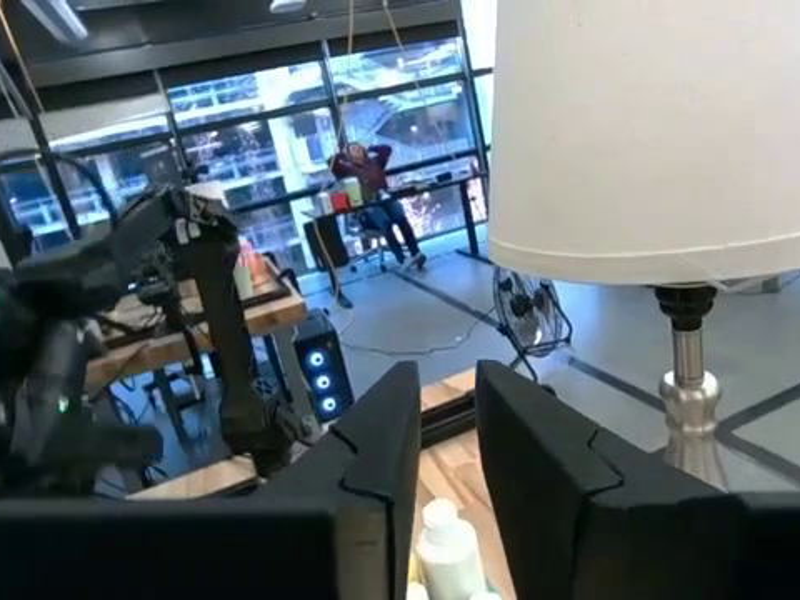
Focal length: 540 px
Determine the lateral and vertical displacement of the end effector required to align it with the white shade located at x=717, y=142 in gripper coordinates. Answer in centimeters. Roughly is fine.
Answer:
right: 12 centimeters; up: 4 centimeters
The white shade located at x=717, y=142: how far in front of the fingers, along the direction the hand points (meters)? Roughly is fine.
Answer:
0.14 meters
